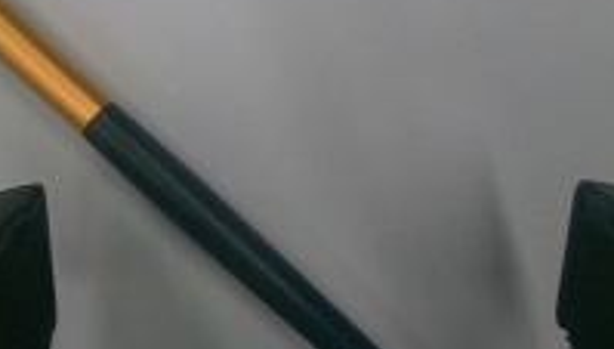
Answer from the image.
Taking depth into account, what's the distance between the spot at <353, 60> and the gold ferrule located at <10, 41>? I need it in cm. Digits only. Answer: 5.5
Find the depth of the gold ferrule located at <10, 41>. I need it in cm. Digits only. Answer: 10.0
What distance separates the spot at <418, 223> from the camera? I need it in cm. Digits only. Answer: 11.4
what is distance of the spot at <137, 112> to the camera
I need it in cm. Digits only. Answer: 10.9
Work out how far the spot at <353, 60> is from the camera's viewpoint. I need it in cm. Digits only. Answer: 11.1
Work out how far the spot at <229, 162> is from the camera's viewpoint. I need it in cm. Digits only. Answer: 11.1
